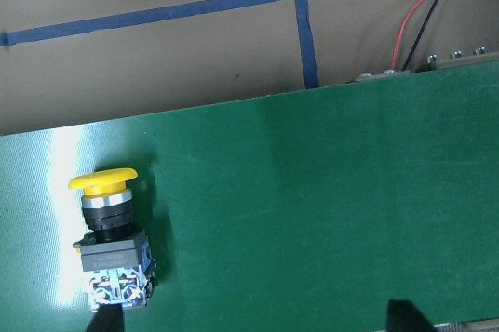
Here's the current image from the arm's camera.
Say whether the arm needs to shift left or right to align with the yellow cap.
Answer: left
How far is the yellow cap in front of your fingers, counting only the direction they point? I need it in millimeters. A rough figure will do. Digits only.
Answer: 92
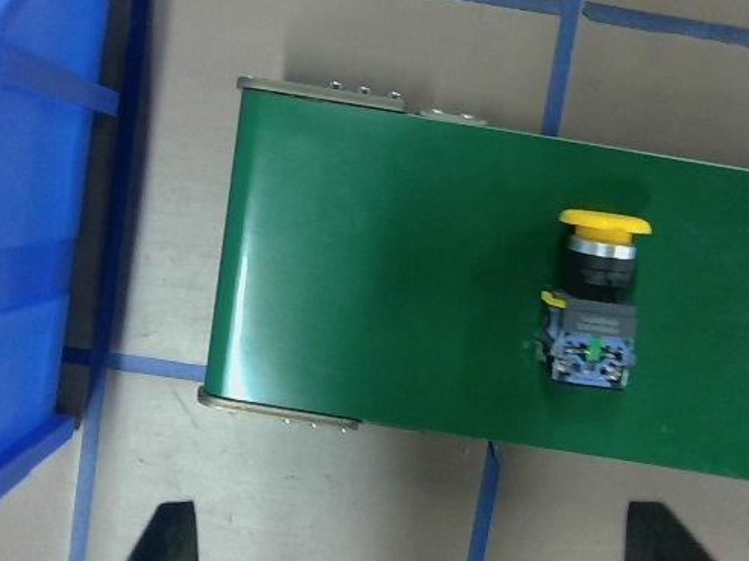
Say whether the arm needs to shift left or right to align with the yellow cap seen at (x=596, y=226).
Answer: right
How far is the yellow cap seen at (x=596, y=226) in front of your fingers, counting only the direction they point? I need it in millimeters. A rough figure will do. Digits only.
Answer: 168
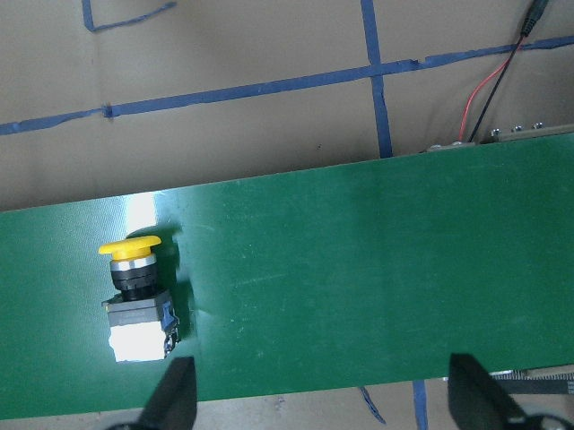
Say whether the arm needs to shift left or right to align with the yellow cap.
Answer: left
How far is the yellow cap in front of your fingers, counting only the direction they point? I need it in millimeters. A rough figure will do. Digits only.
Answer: 120
